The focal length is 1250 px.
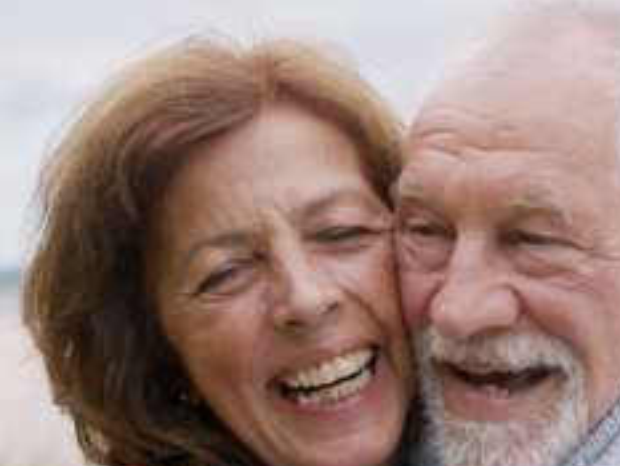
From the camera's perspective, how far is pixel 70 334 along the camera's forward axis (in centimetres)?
265

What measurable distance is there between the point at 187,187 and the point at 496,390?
28.6 inches

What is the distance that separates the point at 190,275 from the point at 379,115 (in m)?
0.54

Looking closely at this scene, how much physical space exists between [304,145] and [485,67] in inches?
15.4

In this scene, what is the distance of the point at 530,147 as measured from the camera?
2.34 meters

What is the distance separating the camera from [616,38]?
236 cm

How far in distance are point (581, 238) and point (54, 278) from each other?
1064 millimetres

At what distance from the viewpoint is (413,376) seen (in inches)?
103

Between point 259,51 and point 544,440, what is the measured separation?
974 millimetres

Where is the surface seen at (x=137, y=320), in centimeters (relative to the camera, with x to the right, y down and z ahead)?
(-36, 18, 264)

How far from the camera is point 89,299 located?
102 inches

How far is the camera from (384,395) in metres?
2.56

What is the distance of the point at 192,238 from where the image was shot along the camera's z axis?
2.47 metres

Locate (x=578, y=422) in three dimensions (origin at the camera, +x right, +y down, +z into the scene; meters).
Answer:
(0.50, 0.36, 2.31)

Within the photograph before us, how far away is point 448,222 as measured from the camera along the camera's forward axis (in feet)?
8.08

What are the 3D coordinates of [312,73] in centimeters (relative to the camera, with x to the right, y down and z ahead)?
(1, -32, 256)

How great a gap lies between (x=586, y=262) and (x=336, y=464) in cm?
63

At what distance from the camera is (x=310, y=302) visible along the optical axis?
2395mm
